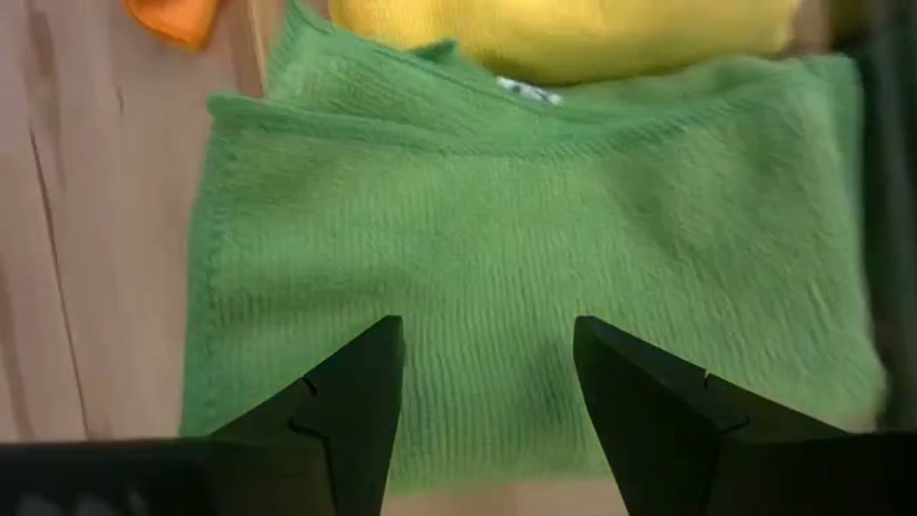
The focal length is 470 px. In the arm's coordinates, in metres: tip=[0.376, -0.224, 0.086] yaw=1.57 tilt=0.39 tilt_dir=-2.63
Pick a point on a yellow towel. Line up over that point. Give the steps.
Yellow towel: at (575, 33)
Where the gripper would land: (511, 318)
Error right in the picture: about 0.019 m
Error up in the picture: about 0.091 m
Picture right, in the arm's axes = (cos(yaw), sin(yaw)) = (cos(1.57), sin(1.57)) = (0.001, 1.000)
Picture up, in the arm's axes = (-sin(yaw), cos(yaw)) = (-1.000, 0.001)
Move = error right * picture right + error up * picture up = 0.019 * (0.001, 1.000) + 0.091 * (-1.000, 0.001) = (-0.091, 0.019) m
Goal = tip + move = (0.376, -0.224) + (-0.091, 0.019) = (0.285, -0.205) m
Length of the move = sqrt((-0.091)^2 + 0.019^2) = 0.093 m
Already lined up (within 0.02 m)? 0.093 >= 0.02, so no
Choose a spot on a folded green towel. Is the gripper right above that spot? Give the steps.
Folded green towel: at (530, 258)
Where the gripper would land: (511, 318)
Error right in the picture: about 0.005 m
Error up in the picture: about 0.017 m
Picture right, in the arm's axes = (cos(yaw), sin(yaw)) = (cos(1.57), sin(1.57)) = (0.001, 1.000)
Picture up, in the arm's axes = (-sin(yaw), cos(yaw)) = (-1.000, 0.001)
Move = error right * picture right + error up * picture up = 0.005 * (0.001, 1.000) + 0.017 * (-1.000, 0.001) = (-0.017, 0.005) m
Goal = tip + move = (0.376, -0.224) + (-0.017, 0.005) = (0.359, -0.219) m
Length of the move = sqrt((-0.017)^2 + 0.005^2) = 0.018 m
Lined up (within 0.02 m)? 0.018 < 0.02, so yes
